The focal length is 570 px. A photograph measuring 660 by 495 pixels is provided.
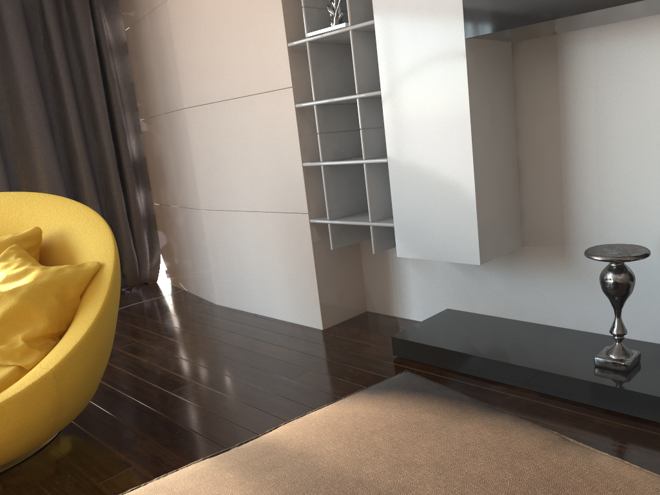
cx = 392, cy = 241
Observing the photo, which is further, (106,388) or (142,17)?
(142,17)

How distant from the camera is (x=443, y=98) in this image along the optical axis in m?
2.46

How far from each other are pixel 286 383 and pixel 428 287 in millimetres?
1003

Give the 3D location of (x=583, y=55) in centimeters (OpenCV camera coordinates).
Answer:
(81, -79, 240)

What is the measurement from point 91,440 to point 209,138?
2.06 meters

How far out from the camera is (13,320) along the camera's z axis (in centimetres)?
213

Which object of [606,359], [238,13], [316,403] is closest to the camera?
[606,359]

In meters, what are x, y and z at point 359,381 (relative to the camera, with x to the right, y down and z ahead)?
(-0.15, 0.64, 2.62)

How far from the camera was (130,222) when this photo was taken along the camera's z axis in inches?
184

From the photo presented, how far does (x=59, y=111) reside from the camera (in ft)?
13.9

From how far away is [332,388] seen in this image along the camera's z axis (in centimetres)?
257

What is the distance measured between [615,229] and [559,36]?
87cm

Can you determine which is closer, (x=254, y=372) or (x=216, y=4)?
(x=254, y=372)

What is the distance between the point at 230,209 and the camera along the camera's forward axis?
3736mm

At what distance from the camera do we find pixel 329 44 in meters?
3.04

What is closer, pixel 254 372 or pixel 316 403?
pixel 316 403

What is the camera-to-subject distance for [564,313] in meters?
2.71

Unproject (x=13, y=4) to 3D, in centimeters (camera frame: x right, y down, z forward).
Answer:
(-257, -161, 385)

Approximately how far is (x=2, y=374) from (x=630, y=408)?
2.25 metres

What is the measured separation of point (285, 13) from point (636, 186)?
6.50 feet

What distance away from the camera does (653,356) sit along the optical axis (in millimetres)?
2324

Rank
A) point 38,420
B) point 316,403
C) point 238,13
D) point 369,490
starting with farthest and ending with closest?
point 238,13 > point 316,403 > point 38,420 > point 369,490

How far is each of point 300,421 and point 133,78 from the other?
4.01 metres
